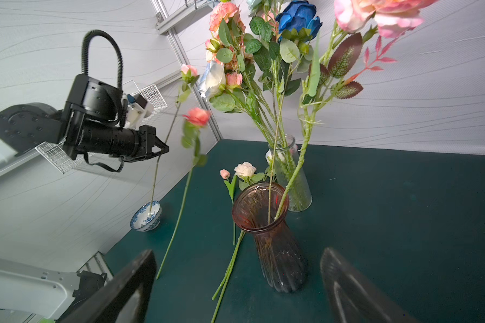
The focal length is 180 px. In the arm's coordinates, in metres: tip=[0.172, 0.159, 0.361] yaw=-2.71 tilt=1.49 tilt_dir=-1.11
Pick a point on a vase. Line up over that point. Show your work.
Vase: pixel (281, 256)
Where the gripper would land: below the image
Offset right in the image ≈ 0.002 m
Offset up in the image ≈ 0.143 m
Image right, in the arm's axes = (cos(yaw), sin(yaw)) = (cos(-2.71), sin(-2.71)) = (-0.908, -0.418)
Image up, in the arm's axes = (-sin(yaw), cos(yaw)) = (0.418, -0.908)
Move = offset right × image right + offset up × image up = 0.002 × (-0.908, -0.418) + 0.143 × (0.418, -0.908) = (0.058, -0.131) m
Target = tip + move = (0.172, 0.159) + (0.058, -0.131) = (0.230, 0.028) m
Length of the move = √(0.058² + (-0.131)²) = 0.143 m
Lined up already (within 0.02 m)? 0.143 ≥ 0.02, so no
